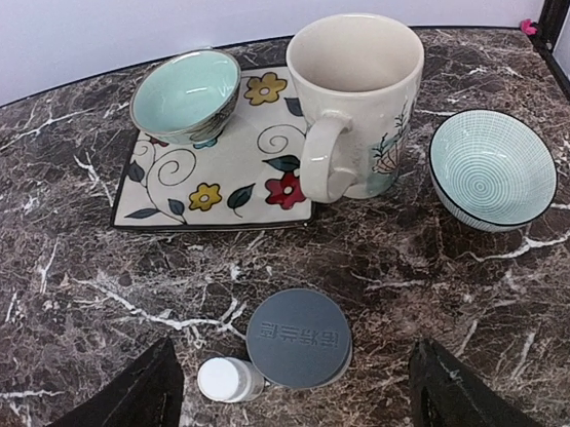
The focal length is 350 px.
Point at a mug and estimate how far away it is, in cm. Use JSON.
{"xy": [354, 65], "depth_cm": 26.2}
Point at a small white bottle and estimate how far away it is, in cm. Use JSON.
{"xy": [227, 380], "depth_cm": 19.5}
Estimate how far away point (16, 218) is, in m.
0.375
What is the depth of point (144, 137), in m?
0.380
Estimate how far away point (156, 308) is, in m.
0.287
